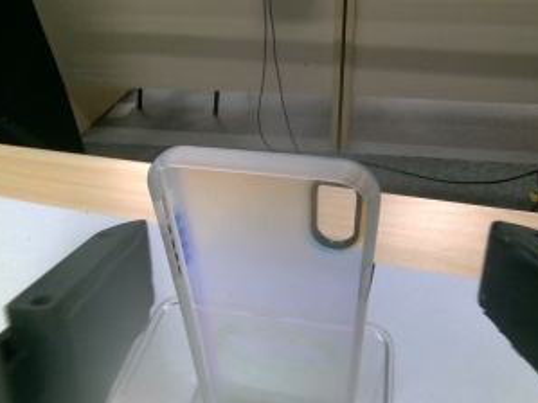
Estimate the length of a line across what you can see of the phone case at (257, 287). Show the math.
Actual size ~ 7.5 cm
Edge pixels: (176, 281), (366, 297)
Size in the image = sqrt((366 - 176)**2 + (297 - 281)**2) = 191 px
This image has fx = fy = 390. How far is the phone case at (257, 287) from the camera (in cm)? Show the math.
Distance from the camera = focal length * actual size / size in the image = 390 * 7.5 / 191 = 15.3 cm
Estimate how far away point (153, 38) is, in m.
1.36
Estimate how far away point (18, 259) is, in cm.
29.5
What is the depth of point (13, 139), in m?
1.33
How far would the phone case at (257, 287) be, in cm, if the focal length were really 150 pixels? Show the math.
Distance from the camera = focal length * actual size / size in the image = 150 * 7.5 / 191 = 5.9 cm
